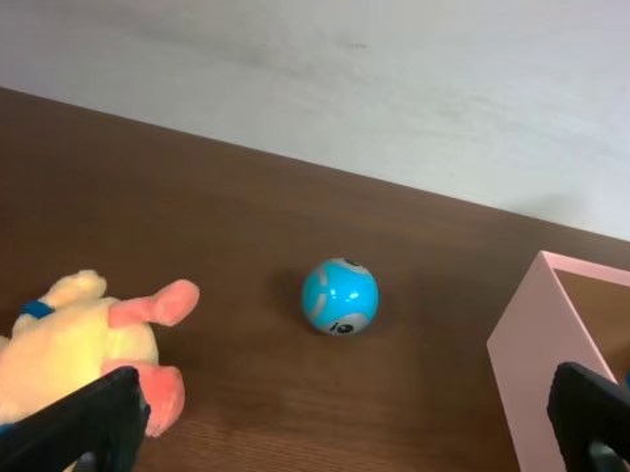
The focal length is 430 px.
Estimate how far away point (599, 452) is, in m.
0.082
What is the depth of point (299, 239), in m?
0.445
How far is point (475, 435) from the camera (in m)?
0.293
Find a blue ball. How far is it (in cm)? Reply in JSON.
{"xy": [340, 286], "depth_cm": 31.1}
